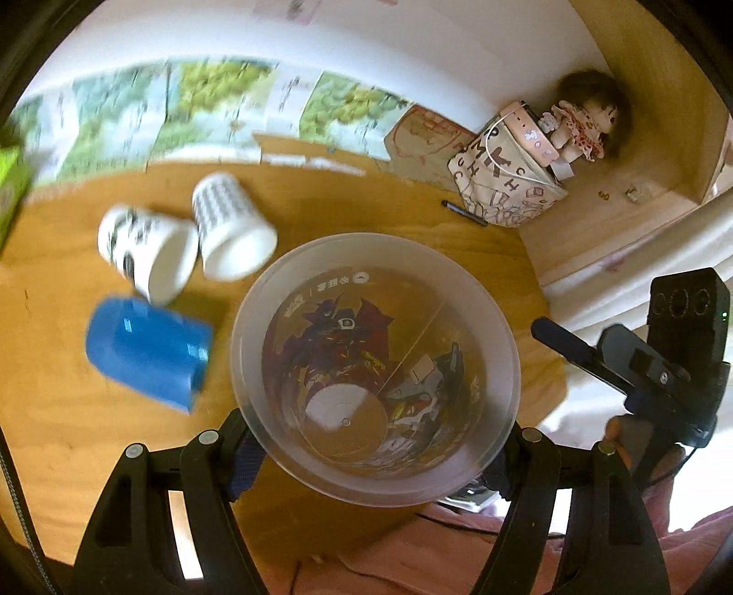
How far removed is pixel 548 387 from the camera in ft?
1.473

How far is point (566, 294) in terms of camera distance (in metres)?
0.503

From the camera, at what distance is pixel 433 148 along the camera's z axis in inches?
18.72

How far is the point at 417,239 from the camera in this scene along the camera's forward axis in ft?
1.288

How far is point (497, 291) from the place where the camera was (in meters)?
0.451

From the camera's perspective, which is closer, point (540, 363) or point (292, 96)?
point (292, 96)

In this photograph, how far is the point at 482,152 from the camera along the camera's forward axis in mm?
425

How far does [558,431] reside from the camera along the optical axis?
590mm

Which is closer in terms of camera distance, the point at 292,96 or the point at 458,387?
the point at 458,387

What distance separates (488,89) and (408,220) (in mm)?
283

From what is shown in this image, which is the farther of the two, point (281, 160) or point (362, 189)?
point (362, 189)

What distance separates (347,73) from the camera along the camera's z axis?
288 mm

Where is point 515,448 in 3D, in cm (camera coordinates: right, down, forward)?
(4.6, 4.4, 7.0)

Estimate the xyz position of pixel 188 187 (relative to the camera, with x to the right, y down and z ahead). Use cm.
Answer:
(-20.5, -13.5, 25.3)

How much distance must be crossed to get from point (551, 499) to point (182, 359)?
0.678ft

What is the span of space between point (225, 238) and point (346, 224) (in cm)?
17.4

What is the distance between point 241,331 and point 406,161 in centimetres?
46.5
